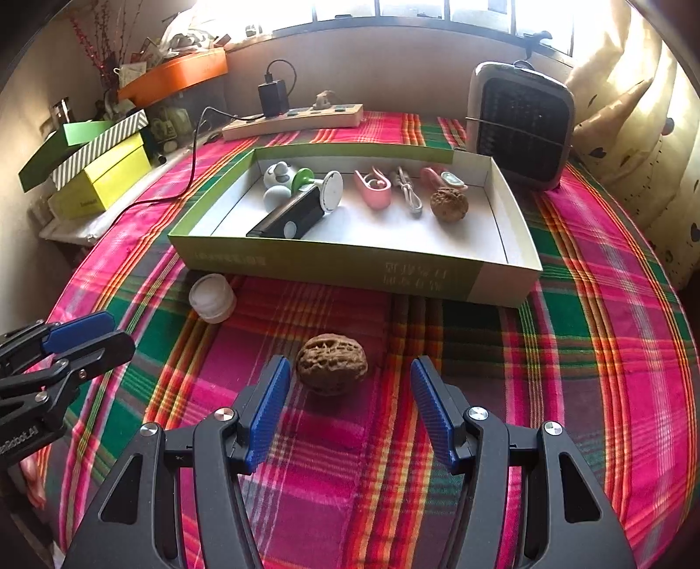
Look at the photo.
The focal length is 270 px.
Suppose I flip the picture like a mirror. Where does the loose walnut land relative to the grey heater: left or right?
right

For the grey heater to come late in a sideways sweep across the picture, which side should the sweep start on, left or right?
left

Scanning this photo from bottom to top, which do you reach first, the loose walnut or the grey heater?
the loose walnut

